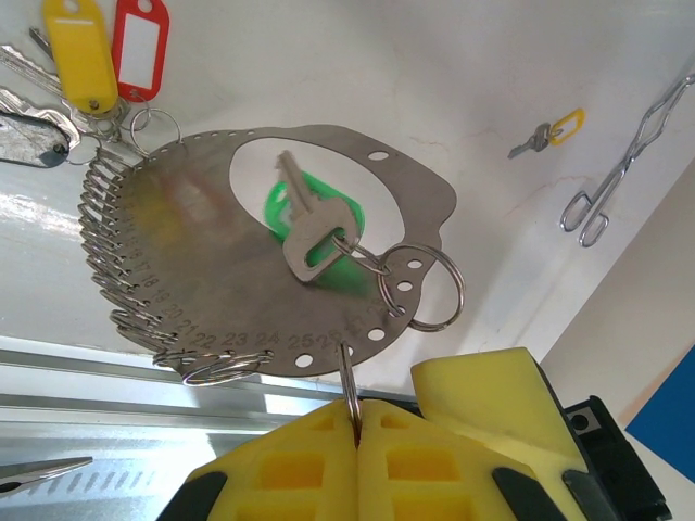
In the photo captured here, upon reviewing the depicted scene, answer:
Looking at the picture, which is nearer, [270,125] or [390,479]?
[390,479]

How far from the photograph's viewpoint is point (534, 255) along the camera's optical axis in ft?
1.608

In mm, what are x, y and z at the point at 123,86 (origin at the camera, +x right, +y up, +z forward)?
(-106, 82, 200)

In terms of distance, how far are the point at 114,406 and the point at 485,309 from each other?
37.7 cm

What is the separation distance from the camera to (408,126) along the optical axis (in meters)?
0.304

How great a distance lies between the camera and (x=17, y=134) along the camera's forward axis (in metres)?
0.188

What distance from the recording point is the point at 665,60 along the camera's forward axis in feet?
1.447

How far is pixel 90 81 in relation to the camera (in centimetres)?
18.1

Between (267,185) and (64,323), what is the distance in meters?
0.140

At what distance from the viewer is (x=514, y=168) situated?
392 mm

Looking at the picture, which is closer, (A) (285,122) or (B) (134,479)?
(A) (285,122)

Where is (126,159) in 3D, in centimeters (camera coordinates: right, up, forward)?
(-11.3, 5.2, 21.7)

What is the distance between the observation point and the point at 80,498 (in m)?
0.306

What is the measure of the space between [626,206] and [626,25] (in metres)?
0.255

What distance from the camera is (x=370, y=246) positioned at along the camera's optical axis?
34.1cm

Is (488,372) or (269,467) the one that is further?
(488,372)

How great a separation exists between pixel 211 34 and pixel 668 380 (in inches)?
28.26
